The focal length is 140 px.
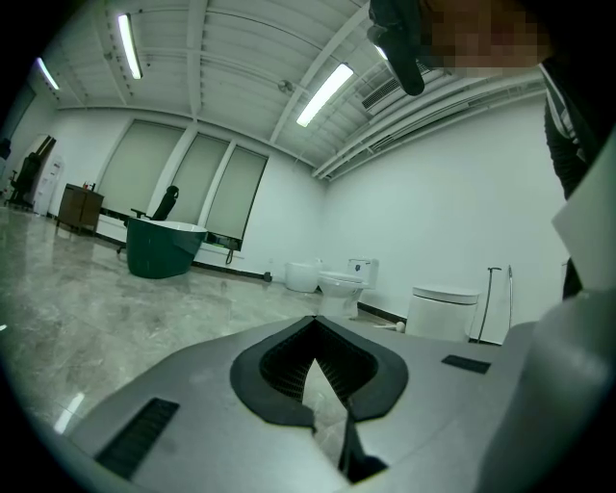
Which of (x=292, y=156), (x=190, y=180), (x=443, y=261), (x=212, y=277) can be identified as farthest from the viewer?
(x=292, y=156)

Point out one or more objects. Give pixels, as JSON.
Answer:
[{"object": "dark green tub", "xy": [163, 245]}]

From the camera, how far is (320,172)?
3294 millimetres

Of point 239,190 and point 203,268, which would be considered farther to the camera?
point 239,190

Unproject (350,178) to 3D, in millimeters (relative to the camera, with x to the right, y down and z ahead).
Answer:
(843, -1383, 2776)

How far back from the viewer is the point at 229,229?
103.21 inches

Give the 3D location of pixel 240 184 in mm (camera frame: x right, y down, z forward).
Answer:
(-1438, -1270, 2707)

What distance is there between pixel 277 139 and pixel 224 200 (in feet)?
5.71

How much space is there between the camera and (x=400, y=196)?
1753 millimetres

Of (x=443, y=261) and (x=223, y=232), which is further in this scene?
(x=223, y=232)

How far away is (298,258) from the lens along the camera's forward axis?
309.1 cm

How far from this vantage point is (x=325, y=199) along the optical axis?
3.42m

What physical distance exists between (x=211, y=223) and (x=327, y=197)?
2.60 meters

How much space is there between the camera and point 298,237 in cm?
311.0

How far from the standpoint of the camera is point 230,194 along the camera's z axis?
2623 mm

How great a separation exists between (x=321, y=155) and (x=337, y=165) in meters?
0.57

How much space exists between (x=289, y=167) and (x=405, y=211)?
261.7 cm

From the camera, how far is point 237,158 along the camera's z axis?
2663mm
